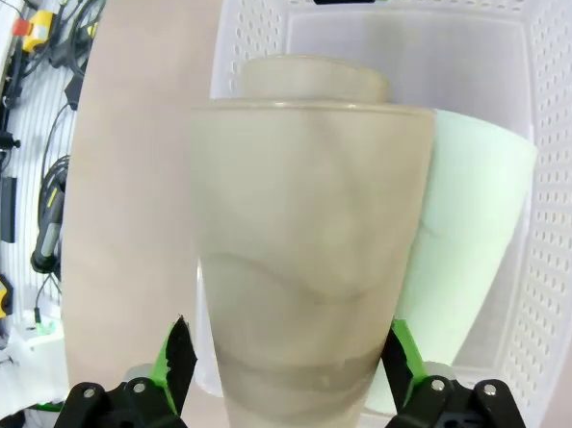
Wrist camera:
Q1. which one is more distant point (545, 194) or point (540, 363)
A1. point (545, 194)

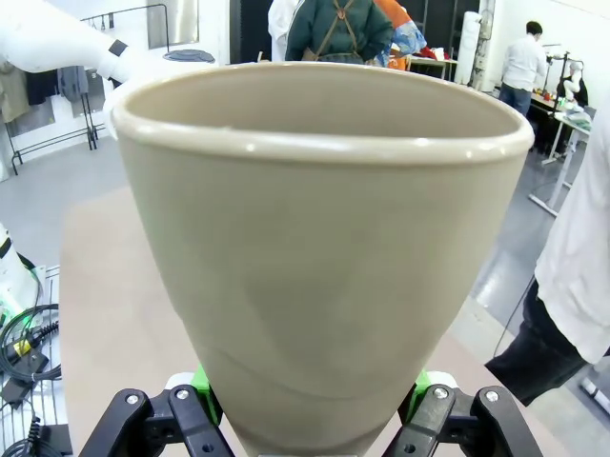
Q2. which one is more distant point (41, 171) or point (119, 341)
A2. point (41, 171)

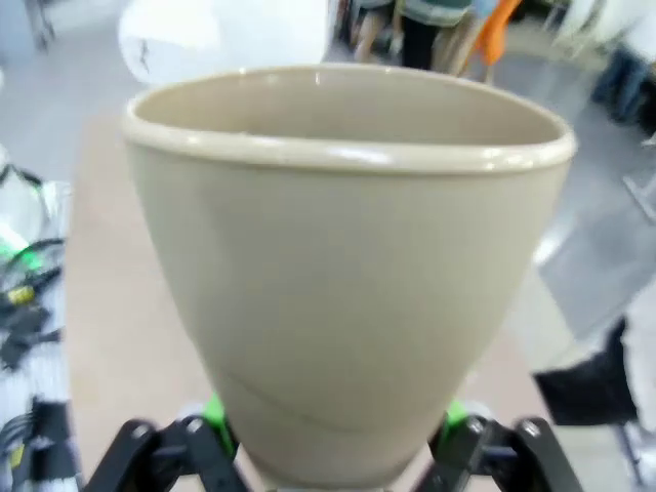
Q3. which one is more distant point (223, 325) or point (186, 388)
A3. point (186, 388)

